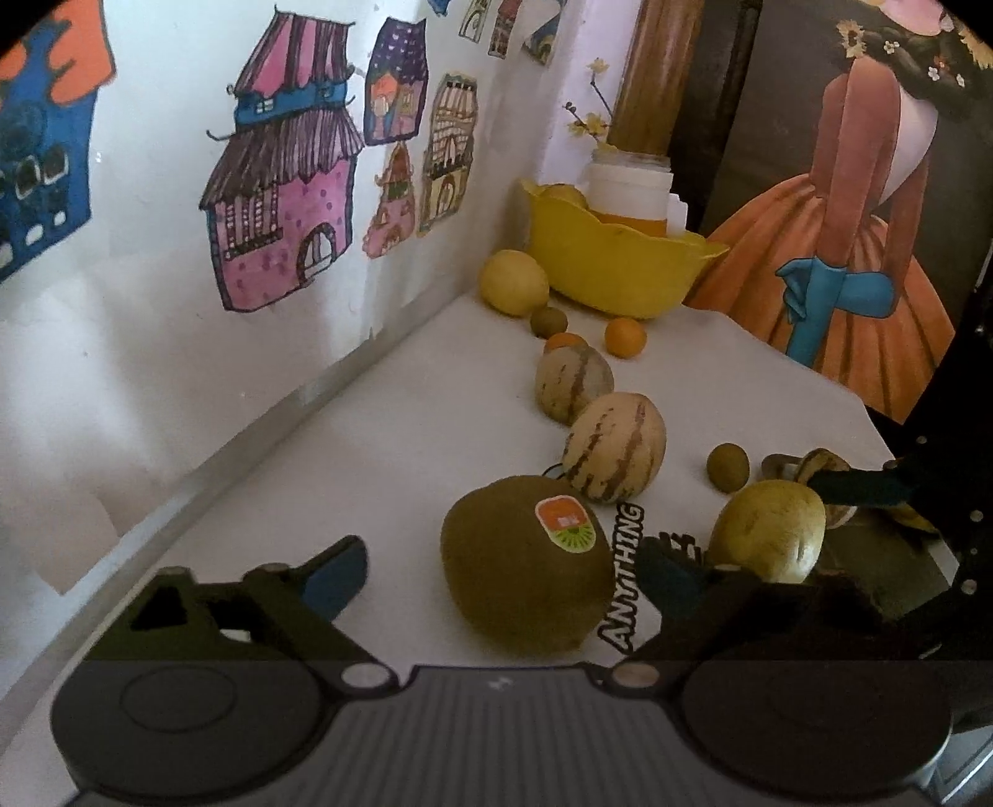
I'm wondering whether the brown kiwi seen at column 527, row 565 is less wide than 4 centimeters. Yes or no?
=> no
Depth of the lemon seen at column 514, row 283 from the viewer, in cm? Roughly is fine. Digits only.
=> 36
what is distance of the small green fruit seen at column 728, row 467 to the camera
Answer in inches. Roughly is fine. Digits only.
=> 10
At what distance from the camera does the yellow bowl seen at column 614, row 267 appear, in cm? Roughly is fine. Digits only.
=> 38
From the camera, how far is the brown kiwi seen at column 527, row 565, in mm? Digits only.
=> 133
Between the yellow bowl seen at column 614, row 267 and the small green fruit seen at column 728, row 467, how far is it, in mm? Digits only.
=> 214
